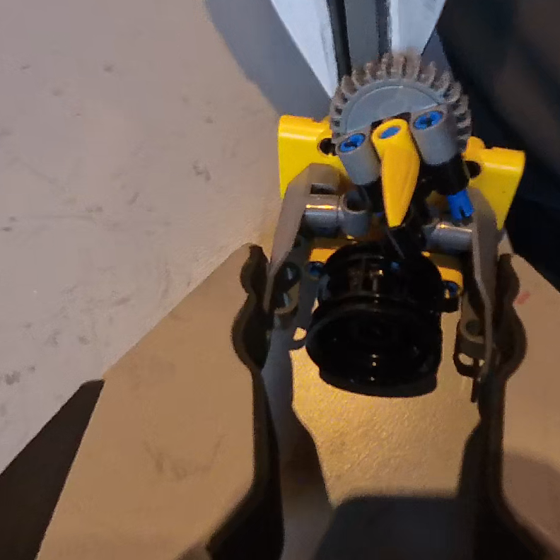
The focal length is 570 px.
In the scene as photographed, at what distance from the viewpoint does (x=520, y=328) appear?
3.80 inches

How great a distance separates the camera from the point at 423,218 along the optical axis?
12.1cm

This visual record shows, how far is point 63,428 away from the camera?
0.089 metres

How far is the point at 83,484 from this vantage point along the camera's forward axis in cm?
7.9

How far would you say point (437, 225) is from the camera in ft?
0.406

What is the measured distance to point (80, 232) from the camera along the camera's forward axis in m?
0.167

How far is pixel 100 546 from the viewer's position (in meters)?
0.070

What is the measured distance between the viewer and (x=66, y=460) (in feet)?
0.274

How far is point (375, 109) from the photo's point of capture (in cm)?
11.1
